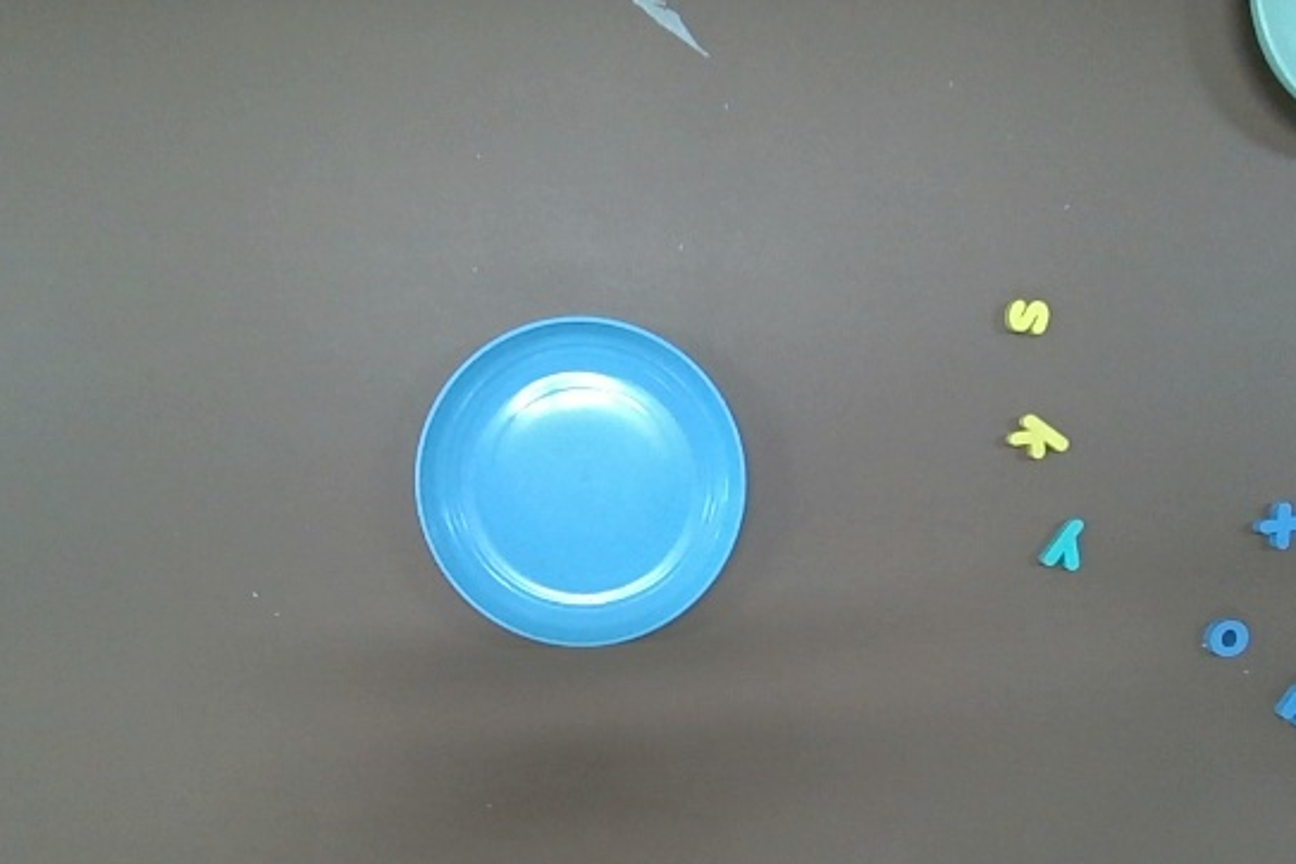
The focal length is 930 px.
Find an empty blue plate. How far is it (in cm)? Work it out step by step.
Position in the image: (581, 480)
Edge pixels: (414, 482), (748, 482)
Span in the image = 748 - 414 = 334 px
Real span ≈ 19.9 cm
Distance from the camera = focal length * real span / span in the image = 930 * 19.9 / 334 = 55.4 cm
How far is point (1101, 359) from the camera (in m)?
0.572
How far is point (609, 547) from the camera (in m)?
0.576
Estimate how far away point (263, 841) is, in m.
0.609
